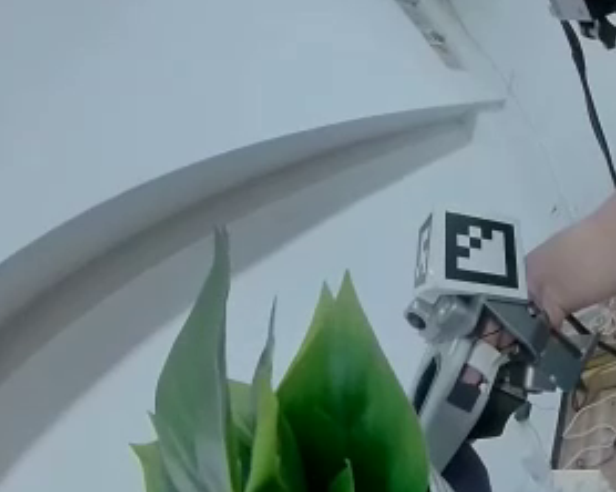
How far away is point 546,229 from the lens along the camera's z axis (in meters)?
1.78

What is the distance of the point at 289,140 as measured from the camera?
724mm

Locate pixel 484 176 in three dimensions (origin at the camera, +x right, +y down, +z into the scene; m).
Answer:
(0.825, -0.385, 1.522)

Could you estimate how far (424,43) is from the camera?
1462mm

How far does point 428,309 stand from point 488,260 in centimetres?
6.7

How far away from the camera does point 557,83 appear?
5.833ft

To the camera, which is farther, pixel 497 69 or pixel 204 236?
pixel 497 69

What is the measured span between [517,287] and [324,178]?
77.0 centimetres

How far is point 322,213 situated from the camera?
2.845 feet

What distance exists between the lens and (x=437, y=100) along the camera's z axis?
1.21 meters

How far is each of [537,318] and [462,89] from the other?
1.59 meters

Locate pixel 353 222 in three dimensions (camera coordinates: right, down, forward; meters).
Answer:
(0.116, -0.063, 0.906)

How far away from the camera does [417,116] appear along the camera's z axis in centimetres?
115.8

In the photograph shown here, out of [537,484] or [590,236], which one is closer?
[590,236]

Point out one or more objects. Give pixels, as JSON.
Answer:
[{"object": "leaves", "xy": [284, 431]}]

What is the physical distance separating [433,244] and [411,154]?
1.10 metres

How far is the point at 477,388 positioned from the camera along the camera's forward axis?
0.587 ft

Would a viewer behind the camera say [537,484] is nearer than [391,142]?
Yes
